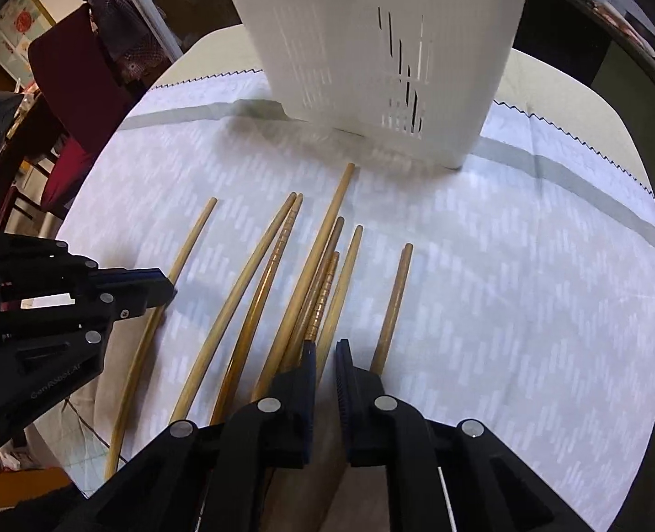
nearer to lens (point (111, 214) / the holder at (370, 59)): The holder at (370, 59).
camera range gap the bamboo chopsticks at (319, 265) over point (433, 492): 10 centimetres.
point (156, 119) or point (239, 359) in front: Point (239, 359).
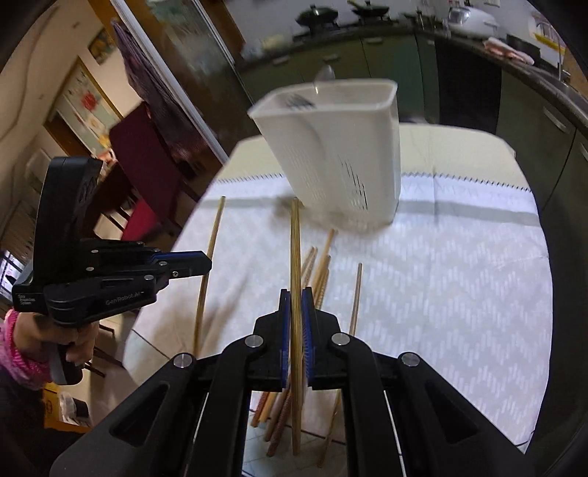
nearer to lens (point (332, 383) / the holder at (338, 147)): Point (332, 383).
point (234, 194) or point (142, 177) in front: Point (234, 194).
